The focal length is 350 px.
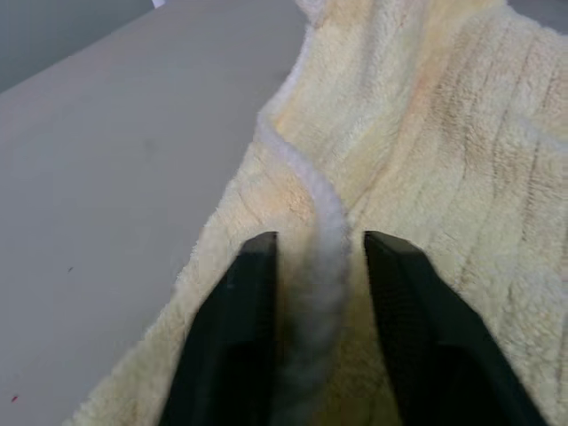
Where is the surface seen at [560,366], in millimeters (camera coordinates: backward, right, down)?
(-79, 64, 35)

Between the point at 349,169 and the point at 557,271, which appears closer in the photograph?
the point at 557,271

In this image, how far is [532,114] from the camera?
122 millimetres

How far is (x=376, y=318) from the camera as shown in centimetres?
8.7

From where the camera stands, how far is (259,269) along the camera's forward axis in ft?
0.242

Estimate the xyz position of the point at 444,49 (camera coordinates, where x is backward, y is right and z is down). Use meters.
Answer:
(-0.139, 0.064, -0.067)

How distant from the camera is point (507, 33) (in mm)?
137

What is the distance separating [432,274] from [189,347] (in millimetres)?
52

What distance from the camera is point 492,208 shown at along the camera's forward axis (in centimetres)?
11.1

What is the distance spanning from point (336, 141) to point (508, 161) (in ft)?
0.192

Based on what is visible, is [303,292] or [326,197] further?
[326,197]

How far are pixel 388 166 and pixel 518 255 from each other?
4.9 cm

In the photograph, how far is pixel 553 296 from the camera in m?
0.090

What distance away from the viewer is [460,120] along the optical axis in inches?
5.00

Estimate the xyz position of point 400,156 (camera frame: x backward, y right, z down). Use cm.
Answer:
(-12.9, 4.3, -2.1)

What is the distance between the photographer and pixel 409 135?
13.3cm

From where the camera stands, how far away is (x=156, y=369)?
86mm

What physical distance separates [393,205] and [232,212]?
0.055 meters

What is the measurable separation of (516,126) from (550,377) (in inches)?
3.19

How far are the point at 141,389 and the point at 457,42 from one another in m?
0.163
